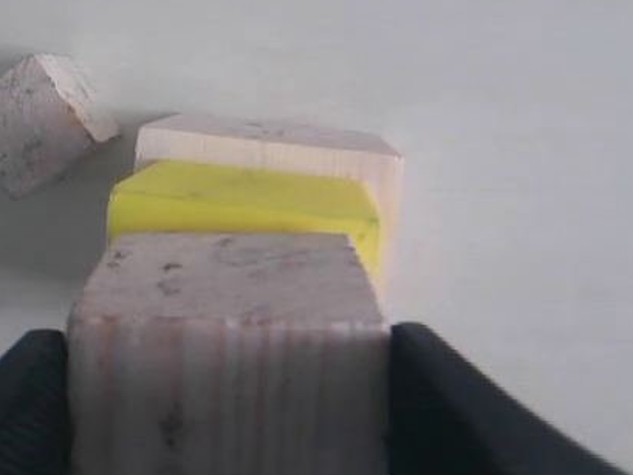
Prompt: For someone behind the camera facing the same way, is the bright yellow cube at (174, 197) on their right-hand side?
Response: No

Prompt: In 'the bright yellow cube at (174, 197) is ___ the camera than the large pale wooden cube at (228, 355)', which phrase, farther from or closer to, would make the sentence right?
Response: Farther from

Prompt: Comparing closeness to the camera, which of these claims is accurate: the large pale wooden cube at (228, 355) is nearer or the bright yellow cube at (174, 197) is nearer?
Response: The large pale wooden cube is nearer

